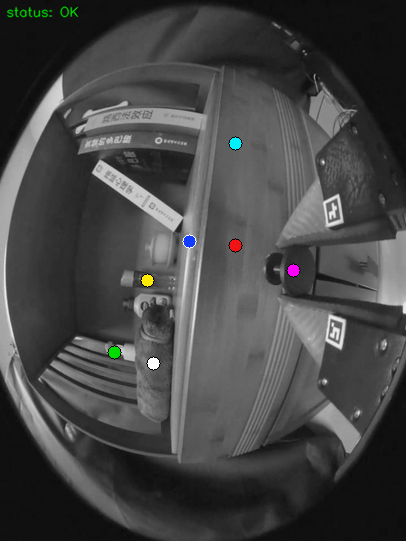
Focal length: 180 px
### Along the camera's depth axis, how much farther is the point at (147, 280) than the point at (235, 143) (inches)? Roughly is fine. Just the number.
11

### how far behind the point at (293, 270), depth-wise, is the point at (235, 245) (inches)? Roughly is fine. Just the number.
1

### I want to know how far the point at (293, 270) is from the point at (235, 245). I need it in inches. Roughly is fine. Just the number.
2

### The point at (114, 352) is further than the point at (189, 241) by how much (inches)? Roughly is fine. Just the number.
9

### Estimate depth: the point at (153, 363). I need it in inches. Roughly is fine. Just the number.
8

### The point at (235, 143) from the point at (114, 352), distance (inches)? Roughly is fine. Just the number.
20

